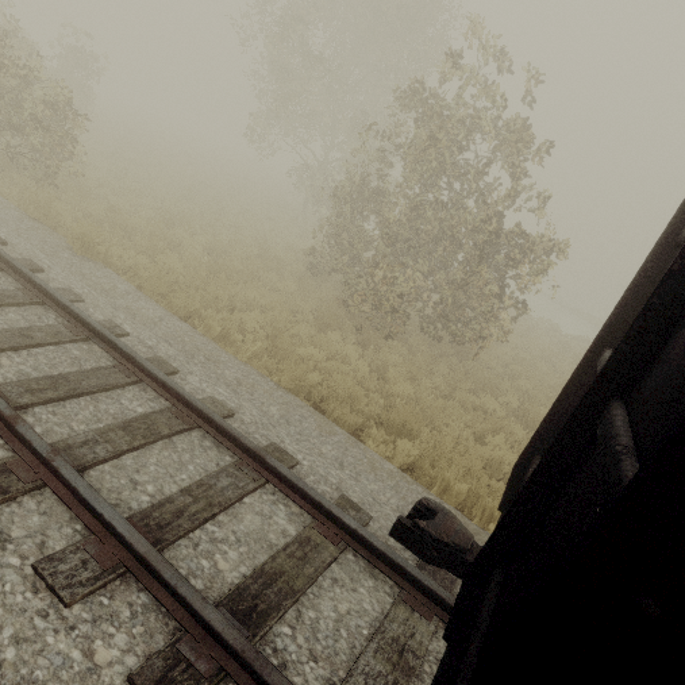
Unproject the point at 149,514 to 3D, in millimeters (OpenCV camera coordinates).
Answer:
(-1589, 1429, 3645)

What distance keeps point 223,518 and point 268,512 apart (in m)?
0.43

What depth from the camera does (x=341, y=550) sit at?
3970 mm

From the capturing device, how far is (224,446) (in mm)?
4727

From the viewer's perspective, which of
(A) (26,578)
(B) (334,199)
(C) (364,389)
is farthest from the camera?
(B) (334,199)

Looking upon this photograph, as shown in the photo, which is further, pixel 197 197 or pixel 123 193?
pixel 197 197

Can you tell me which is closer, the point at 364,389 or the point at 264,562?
the point at 264,562

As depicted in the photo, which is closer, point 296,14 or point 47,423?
point 47,423

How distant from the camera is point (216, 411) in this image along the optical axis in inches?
207

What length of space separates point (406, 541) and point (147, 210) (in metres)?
13.9

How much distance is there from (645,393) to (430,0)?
25.1m

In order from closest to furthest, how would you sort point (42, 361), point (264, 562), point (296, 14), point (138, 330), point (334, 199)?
point (264, 562), point (42, 361), point (138, 330), point (334, 199), point (296, 14)

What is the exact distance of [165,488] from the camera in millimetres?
4020

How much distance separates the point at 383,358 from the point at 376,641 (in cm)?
697

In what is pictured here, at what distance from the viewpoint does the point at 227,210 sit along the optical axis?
743 inches

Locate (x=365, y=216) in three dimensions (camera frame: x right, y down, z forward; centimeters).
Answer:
(76, -389, 1360)

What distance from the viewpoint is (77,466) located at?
12.6 ft

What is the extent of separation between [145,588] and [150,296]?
20.9ft

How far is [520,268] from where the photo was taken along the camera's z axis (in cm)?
1063

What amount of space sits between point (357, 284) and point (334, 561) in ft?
28.1

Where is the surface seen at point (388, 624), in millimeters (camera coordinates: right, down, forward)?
(382, 2313, 3433)

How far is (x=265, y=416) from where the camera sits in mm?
5836
